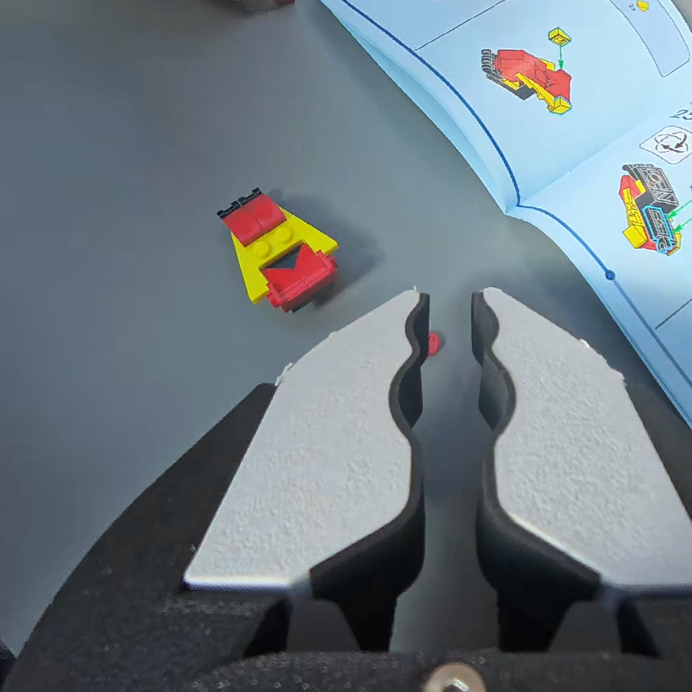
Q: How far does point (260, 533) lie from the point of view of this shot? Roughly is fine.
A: 7 cm
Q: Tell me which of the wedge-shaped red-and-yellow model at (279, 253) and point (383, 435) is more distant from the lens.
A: the wedge-shaped red-and-yellow model at (279, 253)
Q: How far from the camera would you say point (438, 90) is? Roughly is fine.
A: 17 cm
